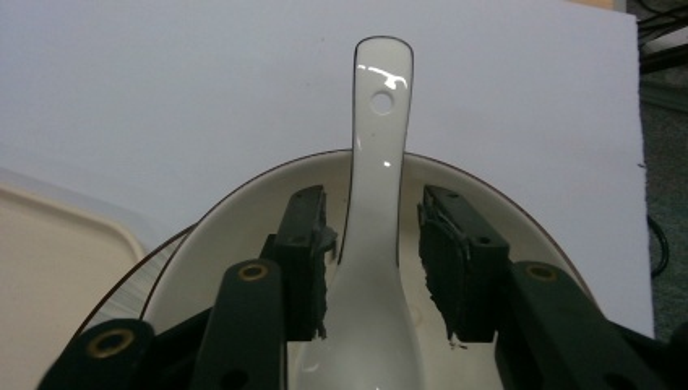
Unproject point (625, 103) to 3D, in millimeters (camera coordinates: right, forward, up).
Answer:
(170, 211, 55)

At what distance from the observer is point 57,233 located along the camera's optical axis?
0.167 meters

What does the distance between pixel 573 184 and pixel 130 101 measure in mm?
254

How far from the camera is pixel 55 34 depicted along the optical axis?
22.7 cm

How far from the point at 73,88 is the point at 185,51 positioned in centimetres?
6.8

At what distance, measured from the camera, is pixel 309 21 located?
0.236 m

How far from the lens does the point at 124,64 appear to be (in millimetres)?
218

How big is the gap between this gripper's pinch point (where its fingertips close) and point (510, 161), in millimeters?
118

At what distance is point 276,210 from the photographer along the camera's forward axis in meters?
0.095

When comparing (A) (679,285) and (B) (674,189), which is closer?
(A) (679,285)

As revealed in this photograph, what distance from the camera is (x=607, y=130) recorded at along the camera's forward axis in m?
0.203

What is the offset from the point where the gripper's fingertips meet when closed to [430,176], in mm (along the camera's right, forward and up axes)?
(14, -19, 11)

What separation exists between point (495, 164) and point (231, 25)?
189 mm

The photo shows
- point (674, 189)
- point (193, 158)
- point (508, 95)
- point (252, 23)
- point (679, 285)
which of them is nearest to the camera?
point (193, 158)

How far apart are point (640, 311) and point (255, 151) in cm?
20.2

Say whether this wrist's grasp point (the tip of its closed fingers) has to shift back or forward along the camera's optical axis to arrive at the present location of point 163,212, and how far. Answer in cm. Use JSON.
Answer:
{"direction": "forward", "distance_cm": 6.4}

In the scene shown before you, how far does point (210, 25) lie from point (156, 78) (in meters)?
0.053

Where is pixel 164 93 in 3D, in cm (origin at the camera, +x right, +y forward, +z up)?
(-10.6, 20.8, 6.0)

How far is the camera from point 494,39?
9.07 inches

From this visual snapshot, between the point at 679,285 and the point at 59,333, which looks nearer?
the point at 59,333

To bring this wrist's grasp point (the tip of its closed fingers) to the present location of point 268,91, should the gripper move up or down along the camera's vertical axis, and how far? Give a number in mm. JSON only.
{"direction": "up", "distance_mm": 68}

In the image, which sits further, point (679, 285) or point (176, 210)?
point (679, 285)

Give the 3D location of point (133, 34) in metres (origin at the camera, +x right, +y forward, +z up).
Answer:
(-0.137, 0.228, 0.104)

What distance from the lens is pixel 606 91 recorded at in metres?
0.214

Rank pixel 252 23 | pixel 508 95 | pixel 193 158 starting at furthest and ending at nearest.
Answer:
pixel 252 23
pixel 508 95
pixel 193 158

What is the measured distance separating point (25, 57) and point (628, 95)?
373mm

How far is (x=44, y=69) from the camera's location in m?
0.215
